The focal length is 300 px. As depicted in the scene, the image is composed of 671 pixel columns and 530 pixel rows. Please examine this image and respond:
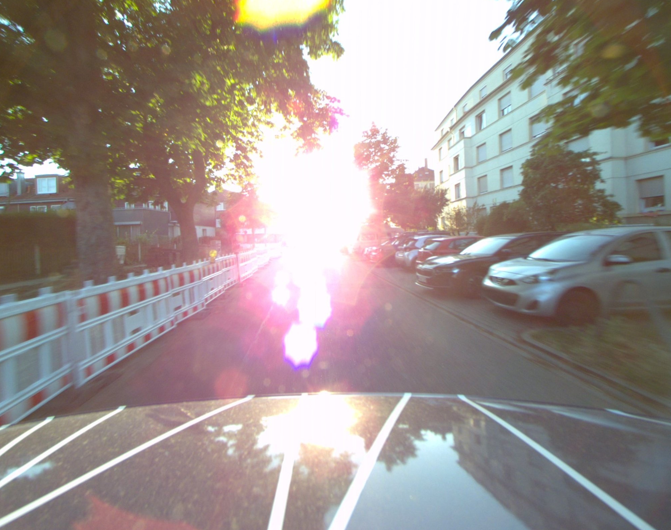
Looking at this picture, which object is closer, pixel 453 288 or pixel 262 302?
pixel 453 288

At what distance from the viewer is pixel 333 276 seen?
13.5 meters

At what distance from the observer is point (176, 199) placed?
457 inches

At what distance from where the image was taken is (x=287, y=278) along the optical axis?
12.8m

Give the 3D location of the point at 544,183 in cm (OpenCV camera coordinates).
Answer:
(1066, -427, 1666)

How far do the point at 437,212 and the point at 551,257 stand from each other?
27496 mm

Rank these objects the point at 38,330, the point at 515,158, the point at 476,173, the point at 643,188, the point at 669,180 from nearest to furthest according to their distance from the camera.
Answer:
the point at 38,330 → the point at 669,180 → the point at 643,188 → the point at 515,158 → the point at 476,173

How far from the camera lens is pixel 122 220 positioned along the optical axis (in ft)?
75.8

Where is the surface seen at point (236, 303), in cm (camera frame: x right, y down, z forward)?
(-274, 103, 812)

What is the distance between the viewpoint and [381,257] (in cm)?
1534

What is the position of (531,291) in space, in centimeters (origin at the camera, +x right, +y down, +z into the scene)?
(316, 41, 542)

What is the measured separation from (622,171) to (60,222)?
26.6 metres

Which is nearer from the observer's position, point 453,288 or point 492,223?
point 453,288

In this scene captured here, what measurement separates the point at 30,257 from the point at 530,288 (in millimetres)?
14575

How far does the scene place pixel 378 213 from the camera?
19.6 metres

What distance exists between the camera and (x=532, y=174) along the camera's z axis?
16379 millimetres

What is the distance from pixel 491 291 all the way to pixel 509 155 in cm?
2452

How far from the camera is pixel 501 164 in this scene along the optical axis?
26.9 metres

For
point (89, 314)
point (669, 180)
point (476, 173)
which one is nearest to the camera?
point (89, 314)

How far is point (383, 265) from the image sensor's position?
15.4 metres

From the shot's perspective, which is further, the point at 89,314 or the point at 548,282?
the point at 548,282

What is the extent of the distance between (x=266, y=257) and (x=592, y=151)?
1938cm

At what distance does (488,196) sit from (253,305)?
90.7ft
